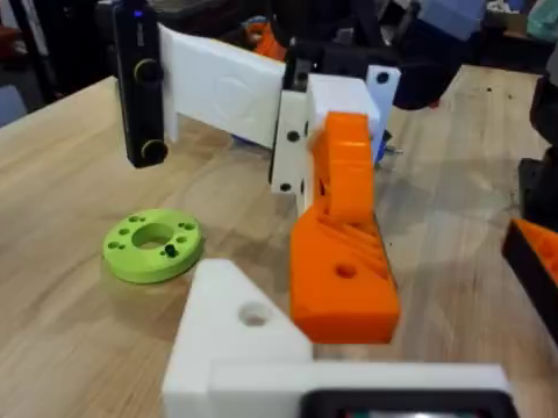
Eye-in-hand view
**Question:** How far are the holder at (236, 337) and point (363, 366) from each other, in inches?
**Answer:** 1.5 inches

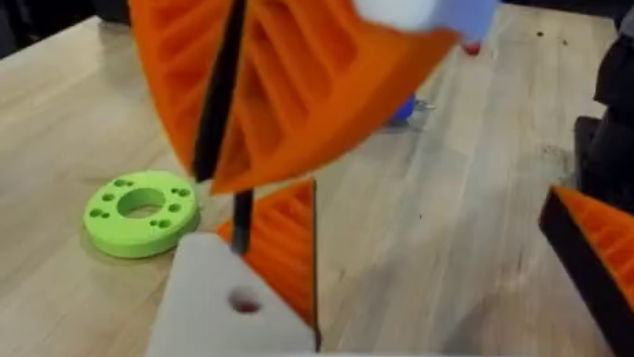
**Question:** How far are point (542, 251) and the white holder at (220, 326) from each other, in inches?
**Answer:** 14.3 inches

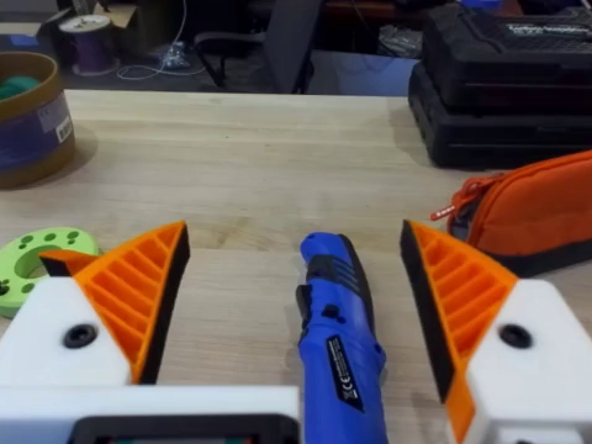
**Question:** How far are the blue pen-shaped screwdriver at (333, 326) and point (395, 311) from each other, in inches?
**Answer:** 3.1 inches

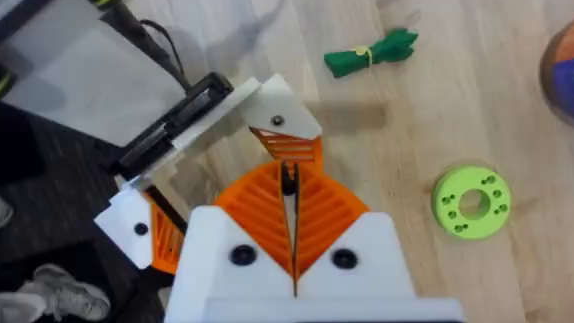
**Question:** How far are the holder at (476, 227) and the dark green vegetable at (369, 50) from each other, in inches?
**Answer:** 9.6 inches

